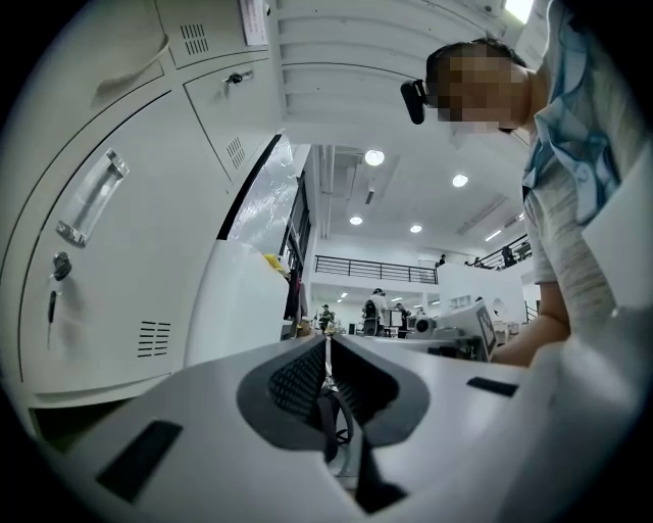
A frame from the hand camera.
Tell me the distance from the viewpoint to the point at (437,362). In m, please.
0.06 meters.
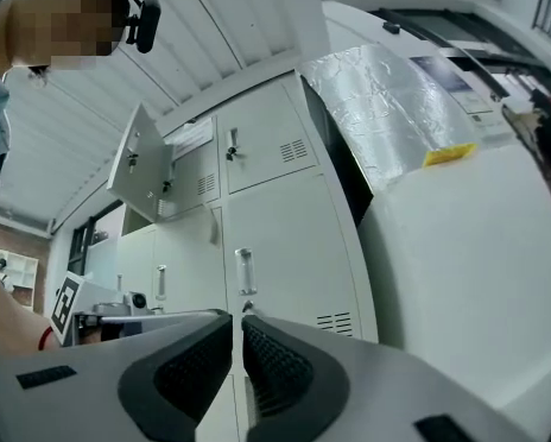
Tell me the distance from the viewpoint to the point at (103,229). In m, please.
2.00 meters.
